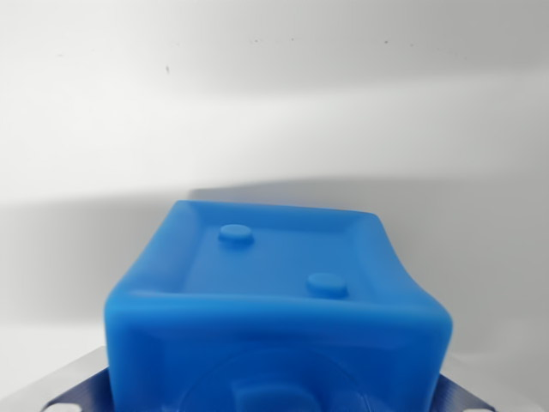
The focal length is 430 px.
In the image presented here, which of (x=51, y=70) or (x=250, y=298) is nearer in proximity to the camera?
(x=250, y=298)

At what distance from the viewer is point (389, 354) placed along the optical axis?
76 mm

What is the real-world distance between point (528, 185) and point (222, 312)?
0.09 meters

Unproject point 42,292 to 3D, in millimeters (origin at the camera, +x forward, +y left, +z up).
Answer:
(128, 70, -25)

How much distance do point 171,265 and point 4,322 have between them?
0.269 ft

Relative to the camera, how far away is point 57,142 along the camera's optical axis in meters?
0.12

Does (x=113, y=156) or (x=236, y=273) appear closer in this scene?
(x=236, y=273)

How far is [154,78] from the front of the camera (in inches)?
4.33

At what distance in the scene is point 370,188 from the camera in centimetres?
11.8

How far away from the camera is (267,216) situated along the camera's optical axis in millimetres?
105

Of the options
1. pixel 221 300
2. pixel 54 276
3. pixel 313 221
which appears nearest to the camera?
pixel 221 300

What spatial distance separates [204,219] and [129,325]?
0.119ft

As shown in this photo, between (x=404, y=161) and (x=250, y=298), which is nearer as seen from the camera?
(x=250, y=298)

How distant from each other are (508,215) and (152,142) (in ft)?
0.32

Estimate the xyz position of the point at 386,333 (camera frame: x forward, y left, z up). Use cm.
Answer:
(7.4, -1.8, -2.1)

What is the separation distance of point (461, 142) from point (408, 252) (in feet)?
0.11

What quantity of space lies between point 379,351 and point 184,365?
0.03m

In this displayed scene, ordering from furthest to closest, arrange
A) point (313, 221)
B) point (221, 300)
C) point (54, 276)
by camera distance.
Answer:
1. point (54, 276)
2. point (313, 221)
3. point (221, 300)

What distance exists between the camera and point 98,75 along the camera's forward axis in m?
0.11

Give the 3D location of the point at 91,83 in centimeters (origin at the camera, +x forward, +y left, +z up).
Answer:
(11.0, 4.8, 3.1)

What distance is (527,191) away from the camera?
11.9 cm

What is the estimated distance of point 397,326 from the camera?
74 millimetres

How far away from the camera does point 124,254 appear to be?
0.12 m
